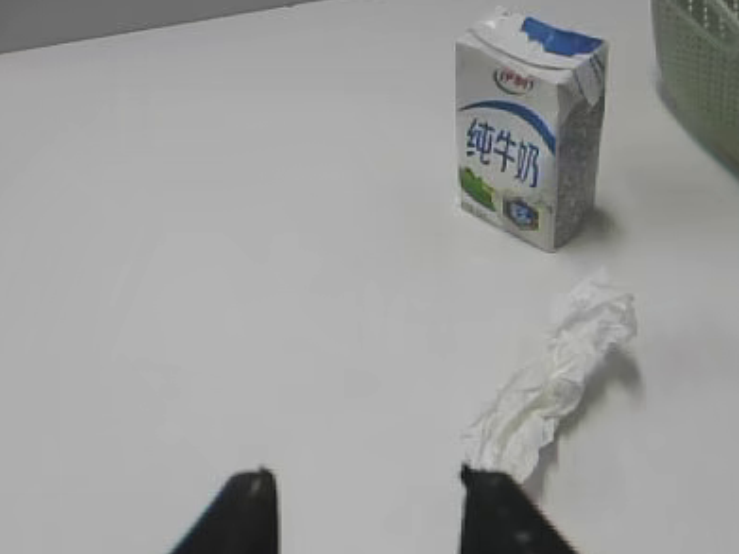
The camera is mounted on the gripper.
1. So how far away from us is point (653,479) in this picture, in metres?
It's 0.375 metres away.
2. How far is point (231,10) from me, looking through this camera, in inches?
Depth: 27.0 inches.
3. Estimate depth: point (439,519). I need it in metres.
It's about 0.375 metres away.
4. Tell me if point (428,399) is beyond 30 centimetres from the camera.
Yep
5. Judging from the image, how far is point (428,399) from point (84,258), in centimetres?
The distance is about 22.0 centimetres.
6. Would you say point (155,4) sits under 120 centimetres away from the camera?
Yep
